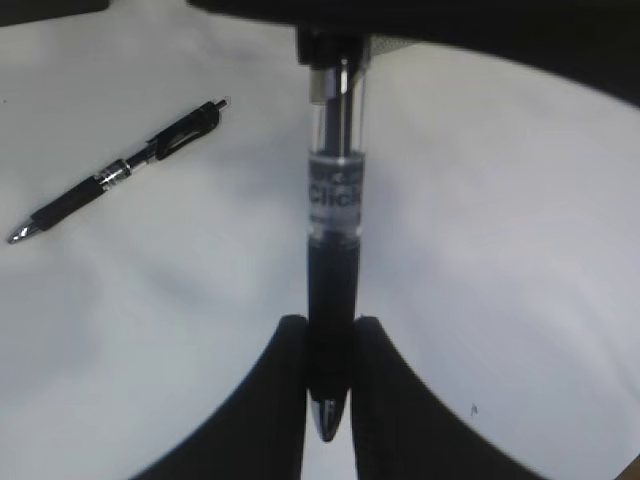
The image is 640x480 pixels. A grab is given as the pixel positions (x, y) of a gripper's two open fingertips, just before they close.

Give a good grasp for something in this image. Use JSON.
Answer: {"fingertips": [[111, 145], [147, 188]]}

